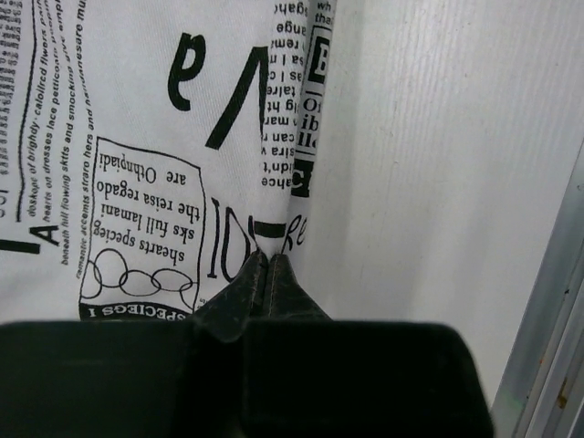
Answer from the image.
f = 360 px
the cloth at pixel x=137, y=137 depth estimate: 18 cm
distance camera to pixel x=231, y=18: 16 cm
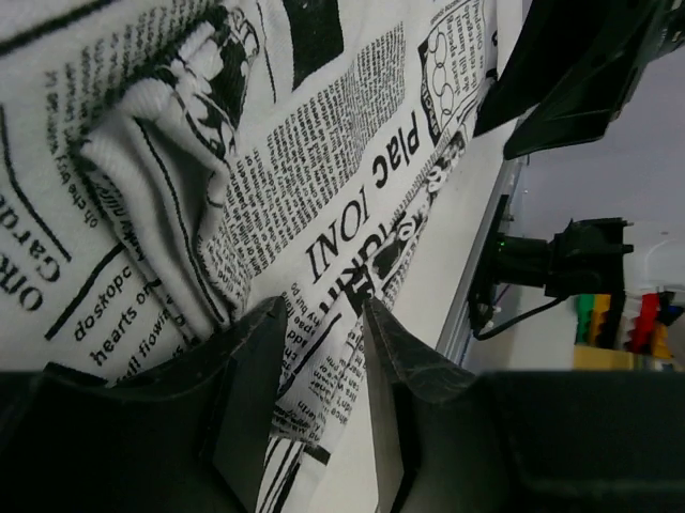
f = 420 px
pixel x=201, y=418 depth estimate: 7 cm
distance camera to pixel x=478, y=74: 30 cm
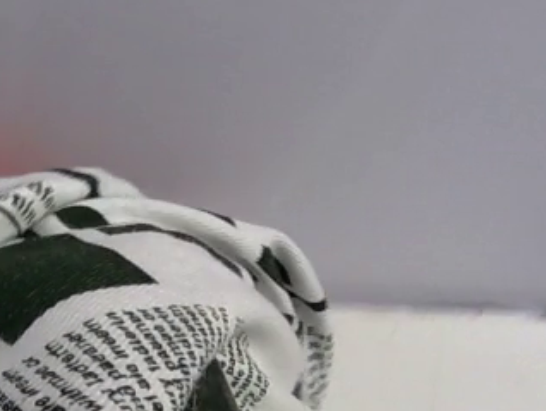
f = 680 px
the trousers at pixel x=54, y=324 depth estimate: 11 cm
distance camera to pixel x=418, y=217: 53 cm
